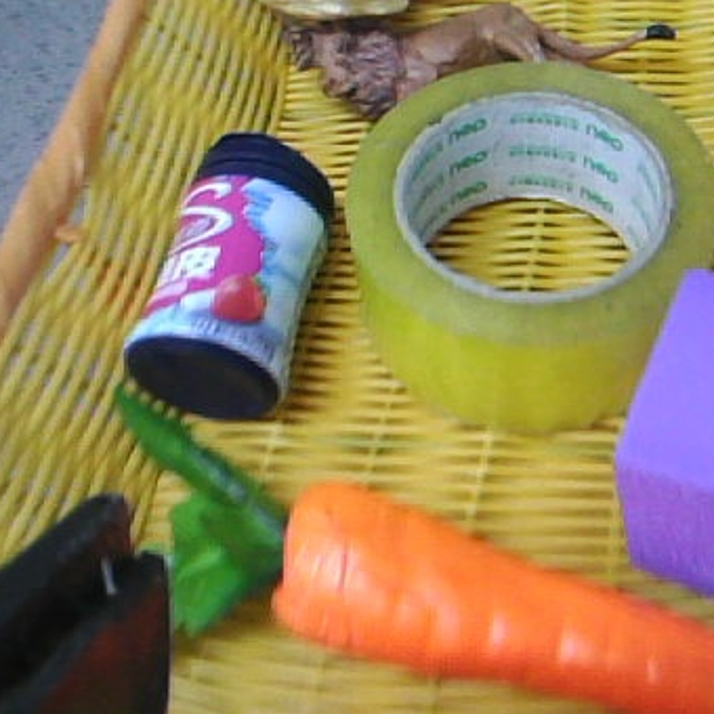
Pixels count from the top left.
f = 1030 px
- Claim one: the small can located at (229, 278) sits left of the tape located at (532, 229). Claim two: the small can located at (229, 278) sits right of the tape located at (532, 229). Which claim is false, the first claim or the second claim?
- The second claim.
- Horizontally speaking, is the tape located at (532, 229) between the small can located at (229, 278) and the right edge of the image?
- Yes.
